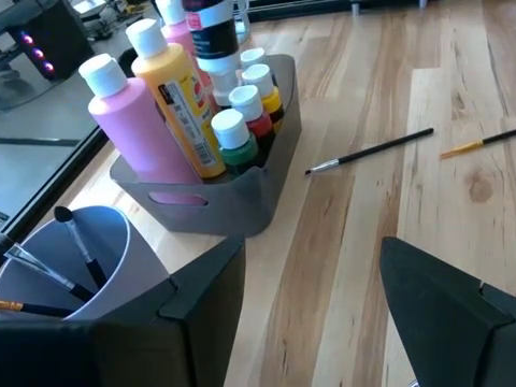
- required lateral move for the grey tray at column 237, row 213: left
- the pink bottle at column 122, row 106 left or right of hand: left
- the pink bottle at column 122, row 106 axial distance ahead of gripper: 17 cm
- vertical aim offset for the pink bottle at column 122, row 106, gripper frame: up by 3 cm
- the grey tray at column 237, row 213 forward offset from the gripper tips along the tool axis: 18 cm
